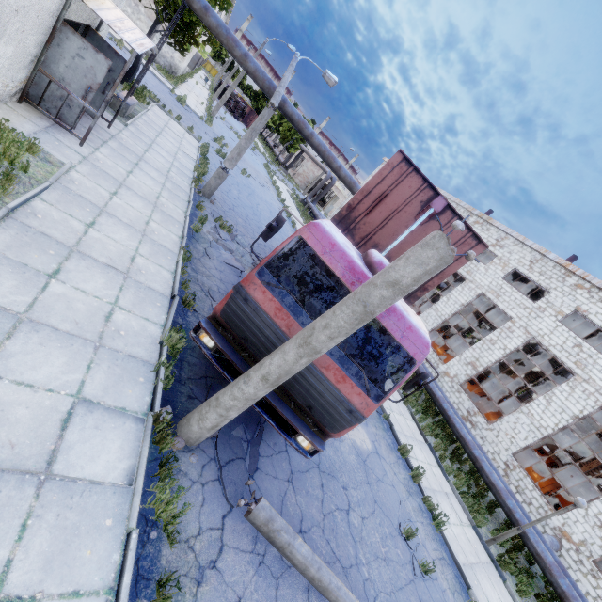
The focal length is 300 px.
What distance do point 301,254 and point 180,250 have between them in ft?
12.9

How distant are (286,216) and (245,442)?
21606 millimetres

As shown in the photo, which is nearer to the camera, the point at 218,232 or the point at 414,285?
the point at 414,285

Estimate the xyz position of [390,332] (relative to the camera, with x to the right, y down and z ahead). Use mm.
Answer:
(1385, 486, 4641)

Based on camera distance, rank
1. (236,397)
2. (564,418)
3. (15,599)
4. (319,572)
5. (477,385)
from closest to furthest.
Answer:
(15,599), (236,397), (319,572), (564,418), (477,385)

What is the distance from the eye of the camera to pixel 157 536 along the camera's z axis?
366 centimetres

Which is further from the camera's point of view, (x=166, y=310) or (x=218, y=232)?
(x=218, y=232)

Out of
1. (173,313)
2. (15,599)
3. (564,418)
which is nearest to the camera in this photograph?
(15,599)

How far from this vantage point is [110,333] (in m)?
5.10

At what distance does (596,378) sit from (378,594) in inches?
651

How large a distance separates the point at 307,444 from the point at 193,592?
7.32 ft

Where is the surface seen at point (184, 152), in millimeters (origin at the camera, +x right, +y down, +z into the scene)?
(-6048, -7714, 15672)

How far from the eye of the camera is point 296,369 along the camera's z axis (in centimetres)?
389

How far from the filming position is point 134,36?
7.79m

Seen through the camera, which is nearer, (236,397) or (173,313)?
(236,397)

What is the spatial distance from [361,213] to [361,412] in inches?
195

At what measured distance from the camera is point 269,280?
464 centimetres

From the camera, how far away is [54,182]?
655cm

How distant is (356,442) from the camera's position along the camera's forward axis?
28.4ft

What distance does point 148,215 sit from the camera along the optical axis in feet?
28.3

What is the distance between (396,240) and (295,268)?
111 inches

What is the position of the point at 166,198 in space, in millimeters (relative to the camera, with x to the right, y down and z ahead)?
(-4603, -3481, 10266)

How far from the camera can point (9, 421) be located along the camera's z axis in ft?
11.0
